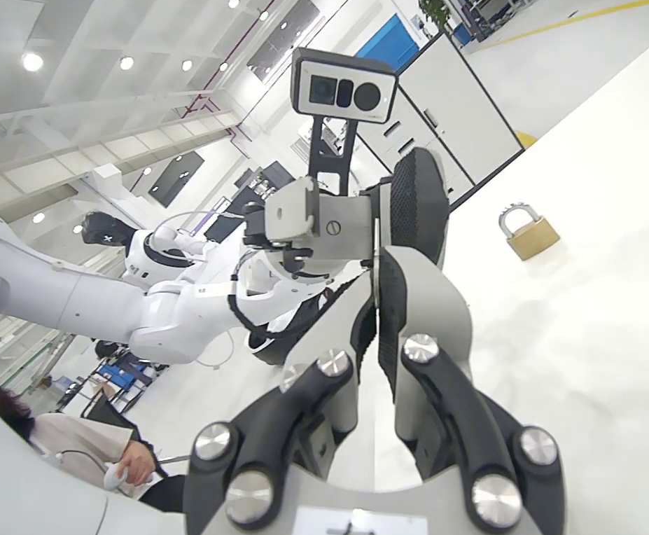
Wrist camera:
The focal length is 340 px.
Find the distance between pixel x=283, y=142 and the camera. Measure in feet. Round it. Tell me briefly. -> Pixel x=283, y=142 lies at roughly 20 feet from the camera.
From the camera, how far is the grey cabinet at x=450, y=106 (feet)? Round it. Answer in a sentence. -> The picture puts the grey cabinet at x=450, y=106 at a depth of 5 feet.
Compute the depth of the potted plant at x=433, y=4 in camera coordinates. Measure in feet. Round it. Answer in a sentence. -> The picture puts the potted plant at x=433, y=4 at a depth of 16 feet.
What is the Euclidean distance between the grey cabinet at x=450, y=106 and the potted plant at x=433, y=4 (feet)? Round it. Answer in a sentence. -> The grey cabinet at x=450, y=106 and the potted plant at x=433, y=4 sit about 15 feet from each other.
Tell me the distance between the camera and pixel x=412, y=96. Measure in feet. Round it. Tell me briefly. -> Looking through the camera, pixel x=412, y=96 is about 5 feet away.
Work out whether pixel x=636, y=122 or pixel x=82, y=68 is the more distant one. Answer in a sentence. -> In terms of distance to the camera, between pixel x=636, y=122 and pixel x=82, y=68 the larger belongs to pixel x=82, y=68.
